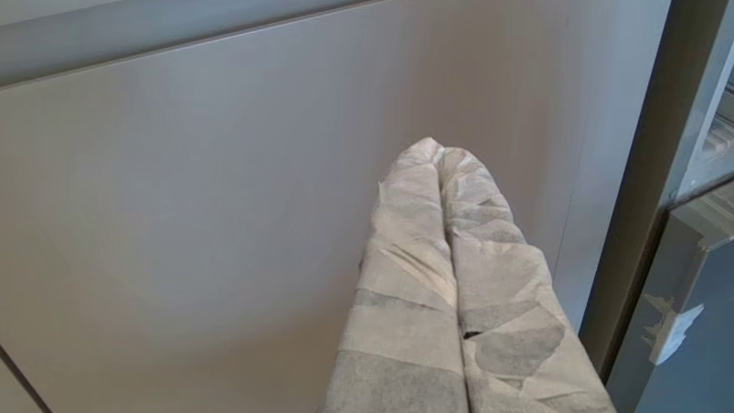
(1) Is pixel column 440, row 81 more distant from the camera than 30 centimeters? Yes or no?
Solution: yes
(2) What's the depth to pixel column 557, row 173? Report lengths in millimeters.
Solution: 557 millimeters
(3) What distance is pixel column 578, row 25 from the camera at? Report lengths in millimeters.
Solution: 452 millimeters
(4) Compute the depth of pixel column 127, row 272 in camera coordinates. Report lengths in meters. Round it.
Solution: 0.36 meters
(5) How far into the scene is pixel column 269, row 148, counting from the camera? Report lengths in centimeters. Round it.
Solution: 36 centimeters
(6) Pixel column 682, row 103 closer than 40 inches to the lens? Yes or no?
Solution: yes
